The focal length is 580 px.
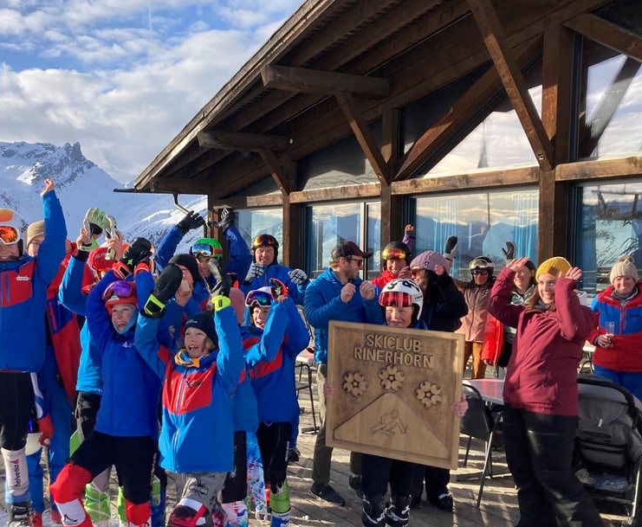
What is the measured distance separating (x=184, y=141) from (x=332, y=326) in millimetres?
7401

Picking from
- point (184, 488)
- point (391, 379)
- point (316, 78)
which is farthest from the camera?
point (316, 78)

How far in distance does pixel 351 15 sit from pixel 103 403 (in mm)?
5402

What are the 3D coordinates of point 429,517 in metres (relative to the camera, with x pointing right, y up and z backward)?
(0.76, -1.80, -4.08)

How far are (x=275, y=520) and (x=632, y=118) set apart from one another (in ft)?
17.6

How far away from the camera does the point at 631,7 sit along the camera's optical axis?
5.99 meters

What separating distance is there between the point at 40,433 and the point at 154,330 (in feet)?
5.22

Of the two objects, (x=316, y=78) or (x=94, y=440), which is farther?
(x=316, y=78)

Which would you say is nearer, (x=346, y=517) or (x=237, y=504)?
(x=237, y=504)

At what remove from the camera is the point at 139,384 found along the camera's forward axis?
3071 millimetres

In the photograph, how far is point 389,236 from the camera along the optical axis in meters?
8.44

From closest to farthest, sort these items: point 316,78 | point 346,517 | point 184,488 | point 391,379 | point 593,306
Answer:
point 184,488
point 391,379
point 346,517
point 593,306
point 316,78

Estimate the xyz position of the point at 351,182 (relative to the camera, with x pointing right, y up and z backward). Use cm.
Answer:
(49, 133, -957)

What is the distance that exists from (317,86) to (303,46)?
55 centimetres

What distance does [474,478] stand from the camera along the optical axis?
4839 millimetres

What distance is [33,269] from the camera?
3.56 meters

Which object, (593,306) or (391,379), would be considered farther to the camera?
(593,306)

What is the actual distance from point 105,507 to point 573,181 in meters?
5.60

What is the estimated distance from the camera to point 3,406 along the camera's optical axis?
3441 mm

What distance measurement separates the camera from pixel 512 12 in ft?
23.0

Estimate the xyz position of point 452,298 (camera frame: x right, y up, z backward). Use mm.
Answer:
(921, -250, -4100)

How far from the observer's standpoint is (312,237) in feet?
34.6

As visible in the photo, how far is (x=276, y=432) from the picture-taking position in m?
3.61
